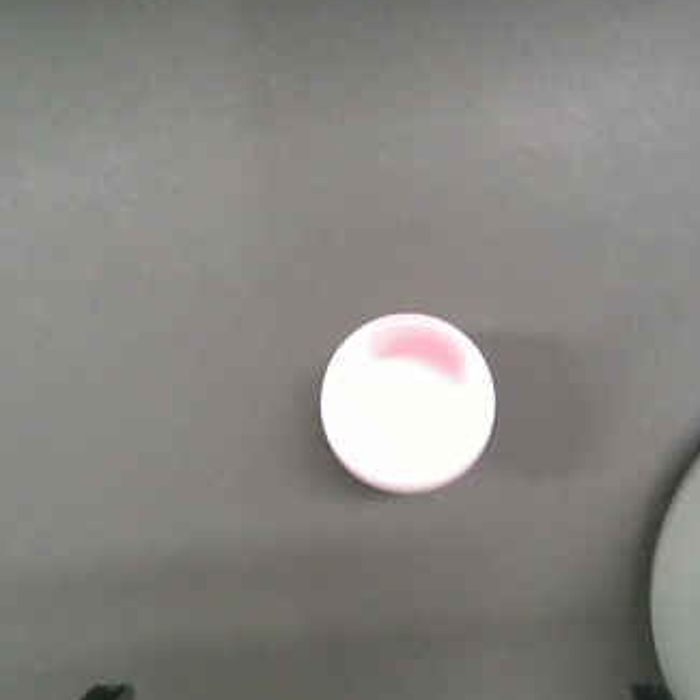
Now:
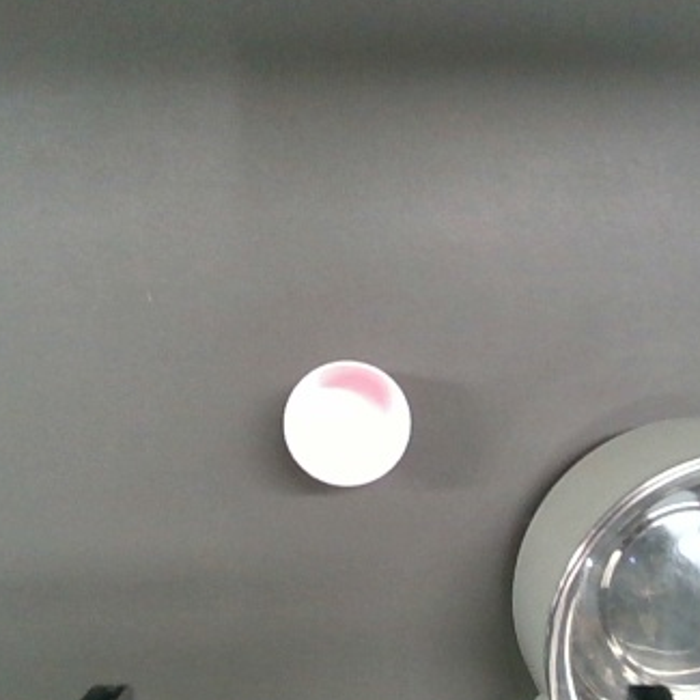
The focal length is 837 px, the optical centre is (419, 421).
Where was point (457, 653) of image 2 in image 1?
[581, 690]
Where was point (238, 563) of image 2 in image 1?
[289, 592]
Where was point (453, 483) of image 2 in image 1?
[557, 469]
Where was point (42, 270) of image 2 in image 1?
[13, 244]
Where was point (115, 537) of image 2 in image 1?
[136, 570]
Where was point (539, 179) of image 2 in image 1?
[640, 50]
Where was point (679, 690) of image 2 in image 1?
out of view
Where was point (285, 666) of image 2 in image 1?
out of view
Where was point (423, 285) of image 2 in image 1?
[495, 211]
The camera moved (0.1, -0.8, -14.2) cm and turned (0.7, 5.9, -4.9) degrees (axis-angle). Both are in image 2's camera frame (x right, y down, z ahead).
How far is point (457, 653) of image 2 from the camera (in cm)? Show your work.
Same point in image 1: (581, 690)
Lens distortion: small
Corrected for the turn = (581, 690) rotated by (-0.7, -5.9, 4.9) degrees = (470, 707)
Parallax in y = 707 − 653 = 54 px
Pixels from centre = 707 − 421 = 286 px
Depth = (focal length × move down − pixels from centre × move ahead) / parallax = (837 × (-0.8) − 286 × (-14.2)) / 54 = (-669.6 − (-4061.2)) / 54 = 3391.6 / 54 = 62.8 cm
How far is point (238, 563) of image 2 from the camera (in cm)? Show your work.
Same point in image 1: (289, 592)
Lens distortion: small
Corrected for the turn = (289, 592) rotated by (-0.7, -5.9, 4.9) degrees = (184, 591)
Parallax in x = 184 − 238 = -54 px
Pixels from centre = 184 − 419 = -235 px
Depth = (focal length × move right − pixels from centre × move ahead) / parallax = (837 × 0.1 − (-235) × (-14.2)) / (-54) = (83.7 − 3337) / (-54) = -3253.3 / (-54) = 60.2 cm
